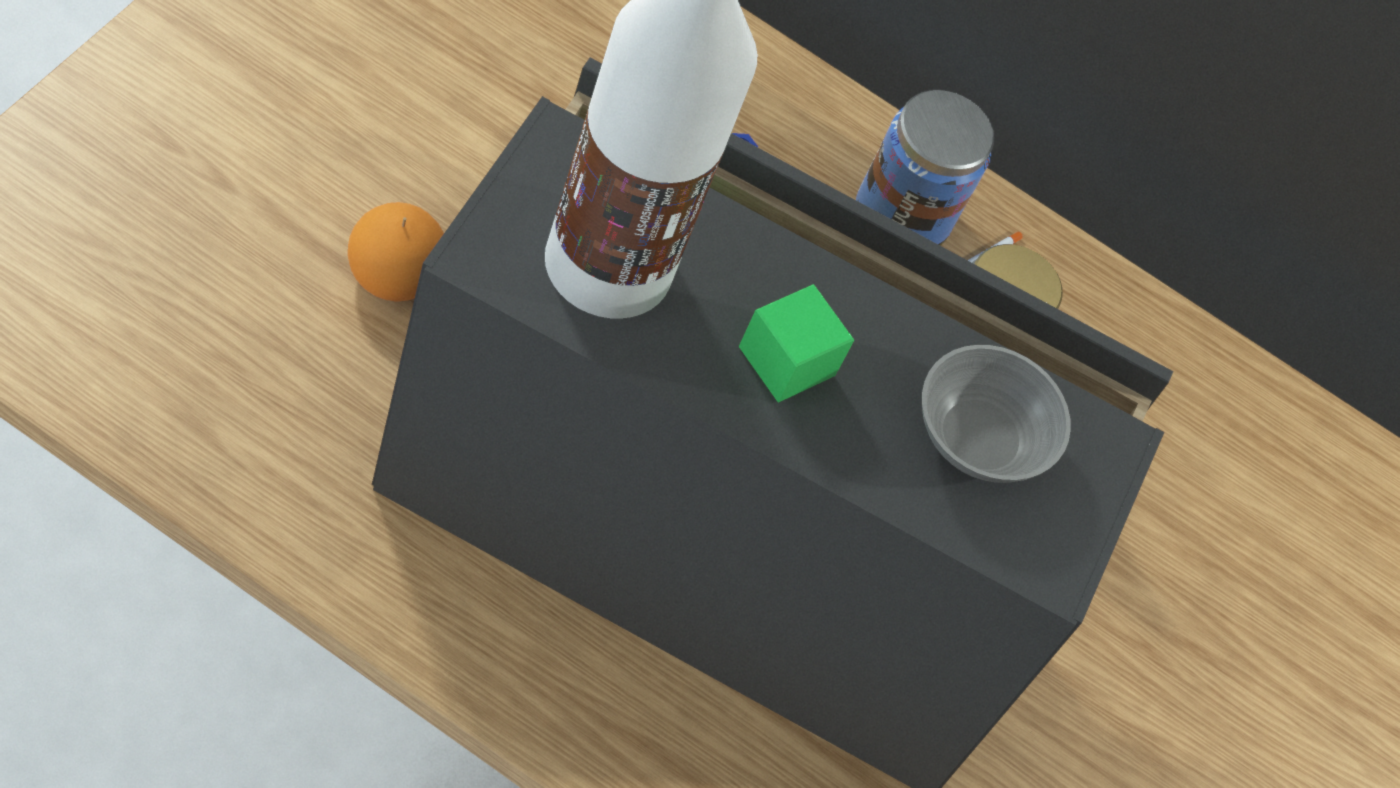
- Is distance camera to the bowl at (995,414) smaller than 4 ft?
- No.
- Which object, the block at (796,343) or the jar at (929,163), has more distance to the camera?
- The jar.
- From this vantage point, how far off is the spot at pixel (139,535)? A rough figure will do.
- 9 ft.
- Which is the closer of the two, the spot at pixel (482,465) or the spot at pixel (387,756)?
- The spot at pixel (482,465).
